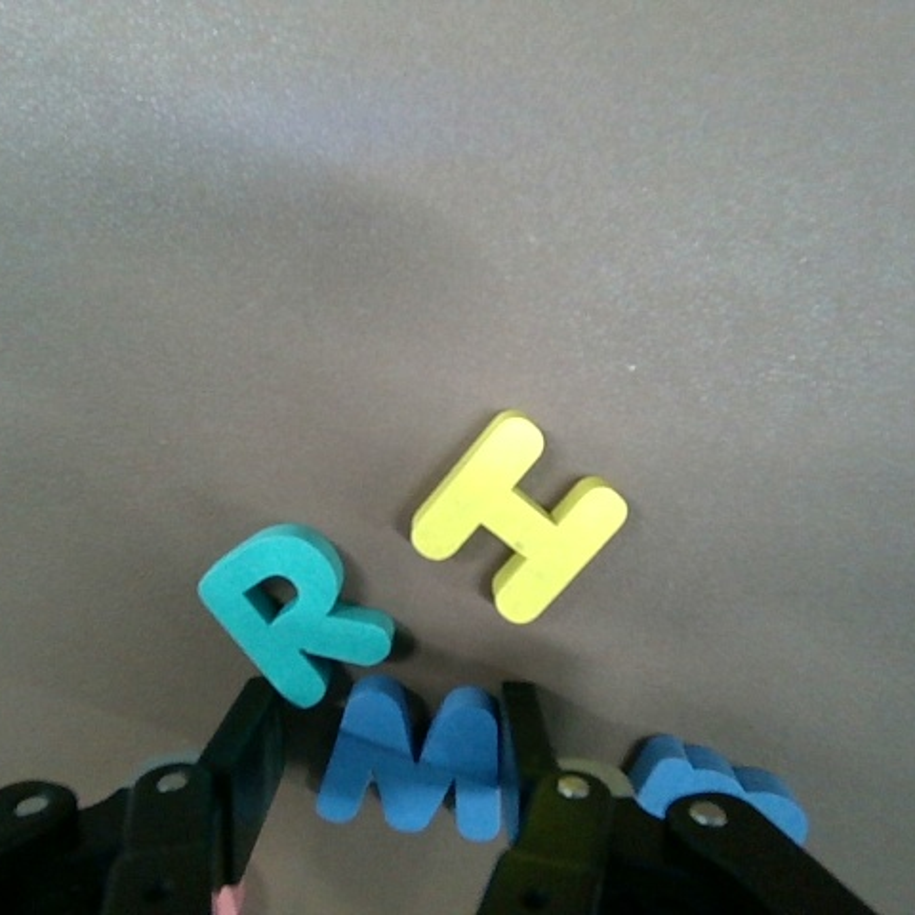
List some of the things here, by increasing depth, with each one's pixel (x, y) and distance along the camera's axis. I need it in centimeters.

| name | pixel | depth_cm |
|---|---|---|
| yellow foam letter H | [553, 548] | 13.6 |
| blue foam piece | [294, 647] | 14.0 |
| blue foam piece | [460, 752] | 14.5 |
| blue foam piece | [668, 769] | 14.7 |

